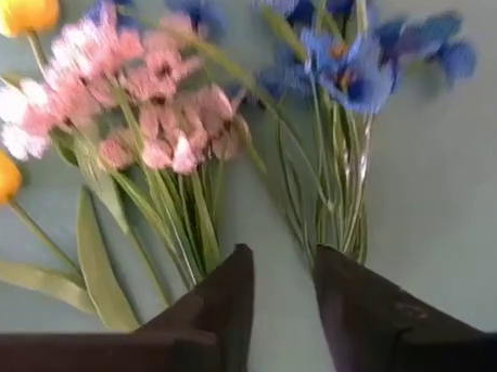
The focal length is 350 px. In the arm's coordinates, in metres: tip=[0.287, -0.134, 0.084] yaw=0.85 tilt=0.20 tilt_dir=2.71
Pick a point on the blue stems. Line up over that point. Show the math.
Blue stems: pixel (338, 218)
Where the gripper would land: (281, 207)
Error right in the picture ≈ 0.028 m
Error up in the picture ≈ -0.001 m
Picture right, in the arm's axes = (cos(yaw), sin(yaw)) = (cos(0.85), sin(0.85)) = (0.660, 0.751)
Picture up, in the arm's axes = (-sin(yaw), cos(yaw)) = (-0.751, 0.660)
Move = error right · picture right + error up · picture up = 0.028 · (0.660, 0.751) + (-0.001) · (-0.751, 0.660) = (0.019, 0.020) m
New position = tip + move = (0.287, -0.134) + (0.019, 0.020) = (0.306, -0.114) m
Distance to move = √(0.019² + 0.020²) = 0.028 m
Lined up before moving (within 0.02 m)? 0.028 ≥ 0.02, so no
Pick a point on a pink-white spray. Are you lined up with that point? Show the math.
Pink-white spray: pixel (156, 88)
Where the gripper would land: (281, 207)
Error right in the picture ≈ -0.057 m
Error up in the picture ≈ 0.060 m
Picture right, in the arm's axes = (cos(yaw), sin(yaw)) = (cos(0.85), sin(0.85)) = (0.660, 0.751)
Picture up, in the arm's axes = (-sin(yaw), cos(yaw)) = (-0.751, 0.660)
Move = error right · picture right + error up · picture up = -0.057 · (0.660, 0.751) + 0.060 · (-0.751, 0.660) = (-0.083, -0.003) m
New position = tip + move = (0.287, -0.134) + (-0.083, -0.003) = (0.204, -0.137) m
Distance to move = √((-0.083)² + (-0.003)²) = 0.083 m
Lined up (within 0.02 m)? 0.083 ≥ 0.02, so no
